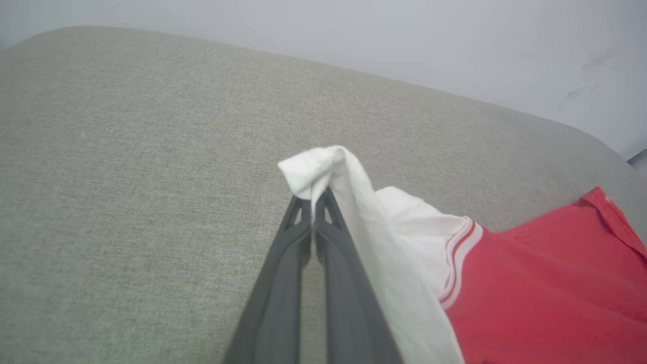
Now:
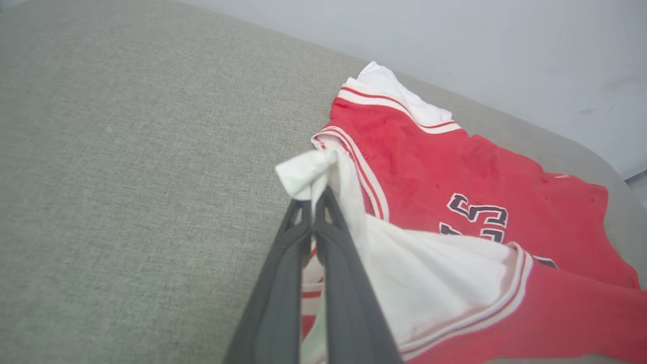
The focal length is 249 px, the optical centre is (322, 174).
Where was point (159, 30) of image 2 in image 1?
[136, 53]
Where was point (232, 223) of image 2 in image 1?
[194, 207]
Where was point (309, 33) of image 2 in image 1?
[285, 50]
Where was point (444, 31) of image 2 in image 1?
[412, 32]
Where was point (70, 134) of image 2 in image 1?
[46, 141]
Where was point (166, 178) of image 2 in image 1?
[132, 172]
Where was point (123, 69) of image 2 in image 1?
[99, 86]
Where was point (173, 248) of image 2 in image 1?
[134, 232]
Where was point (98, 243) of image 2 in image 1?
[64, 231]
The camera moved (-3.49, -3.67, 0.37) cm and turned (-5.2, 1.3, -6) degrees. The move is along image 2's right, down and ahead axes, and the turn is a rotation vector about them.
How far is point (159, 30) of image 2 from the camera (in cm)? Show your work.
In image 1: (136, 53)
Lens distortion: small
Corrected for the turn = (136, 53) rotated by (5.2, -1.3, 6) degrees = (132, 0)
Parallax in y = 0 − 30 = -30 px
Pixels from centre = 0 − 174 = -174 px
Depth = (focal length × move down − pixels from centre × move ahead) ÷ parallax = (249 × (-3.67) − (-174) × 0.37) ÷ (-30) = (-913.83 − (-64.38)) ÷ (-30) = -849.45 ÷ (-30) = 28.3 cm
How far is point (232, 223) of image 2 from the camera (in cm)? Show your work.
In image 1: (194, 207)
Lens distortion: small
Corrected for the turn = (194, 207) rotated by (5.2, -1.3, 6) degrees = (186, 171)
Parallax in y = 171 − 223 = -52 px
Pixels from centre = 171 − 174 = -3 px
Depth = (focal length × move down − pixels from centre × move ahead) ÷ parallax = (249 × (-3.67) − (-3) × 0.37) ÷ (-52) = (-913.83 − (-1.11)) ÷ (-52) = -912.72 ÷ (-52) = 17.6 cm
